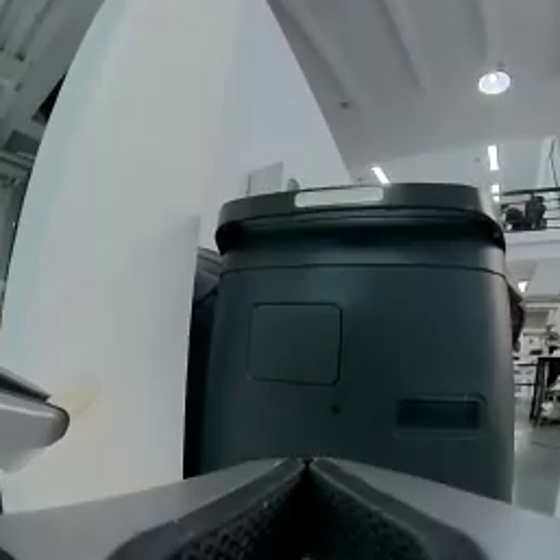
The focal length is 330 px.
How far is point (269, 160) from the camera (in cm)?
221.0
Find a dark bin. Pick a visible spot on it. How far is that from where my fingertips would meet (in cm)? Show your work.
Where the fingertips would meet: at (288, 456), depth ≈ 10.7 cm
Dark bin: at (360, 323), depth ≈ 48.7 cm
Forward = object depth − fingertip depth = 48.7 − 10.7 = 38.0 cm
Right of the fingertips ≈ 8.5 cm
Down from the fingertips ≈ -2.0 cm
Distance = √(forward² + right² + down²) = √(38.0² + 8.5² + (-2.0)²) = 39.0 cm
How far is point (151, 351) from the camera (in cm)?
45.8
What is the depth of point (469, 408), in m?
0.435
